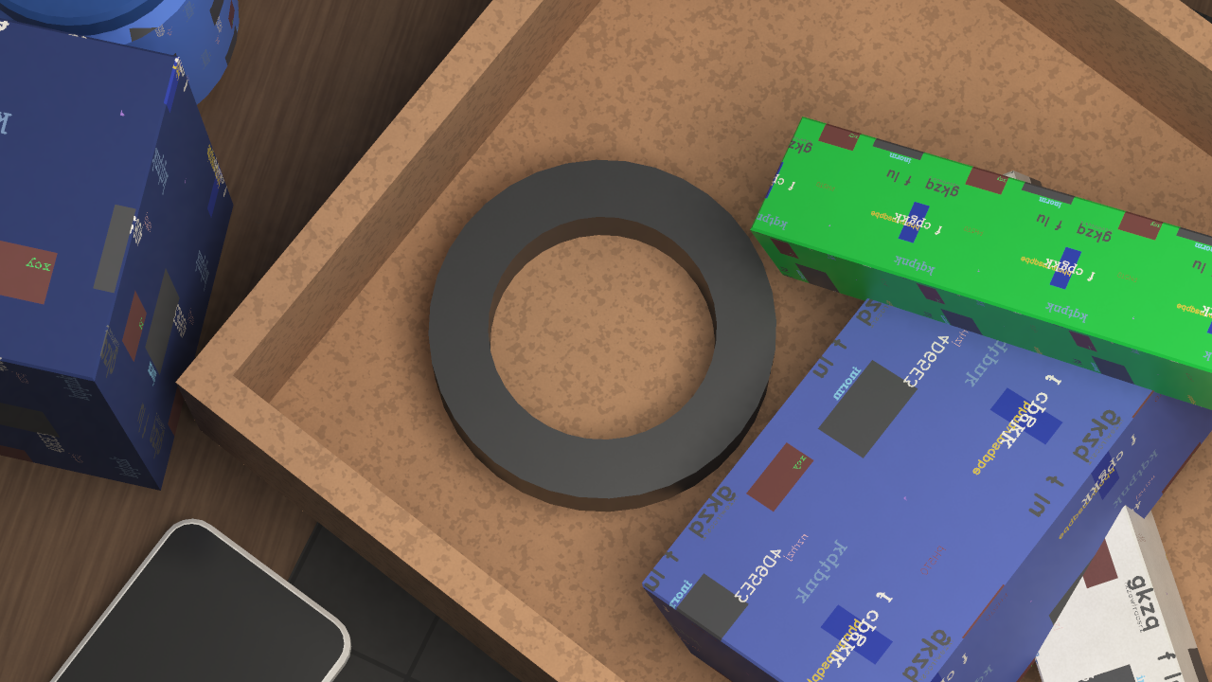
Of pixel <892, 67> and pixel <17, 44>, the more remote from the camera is pixel <892, 67>.
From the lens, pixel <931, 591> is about 1.18 metres away.
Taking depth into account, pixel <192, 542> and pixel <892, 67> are 0.29 metres apart.
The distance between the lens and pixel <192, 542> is 1.27 metres.
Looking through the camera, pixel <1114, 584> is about 1.22 metres away.
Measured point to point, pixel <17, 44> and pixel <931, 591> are 0.33 metres apart.
